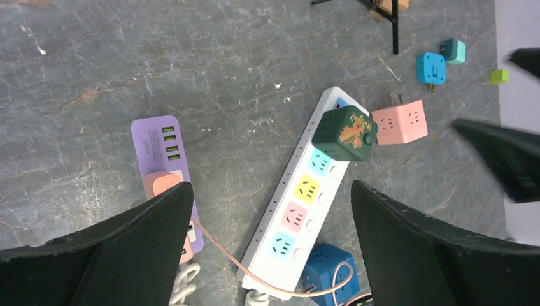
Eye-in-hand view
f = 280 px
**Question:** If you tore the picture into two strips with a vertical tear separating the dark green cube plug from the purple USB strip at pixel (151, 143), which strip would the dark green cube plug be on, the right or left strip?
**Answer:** right

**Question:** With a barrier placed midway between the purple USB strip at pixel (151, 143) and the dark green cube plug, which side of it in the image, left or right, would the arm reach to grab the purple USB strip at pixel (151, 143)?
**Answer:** left

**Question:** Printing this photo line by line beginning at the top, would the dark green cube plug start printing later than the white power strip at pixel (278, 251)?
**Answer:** no

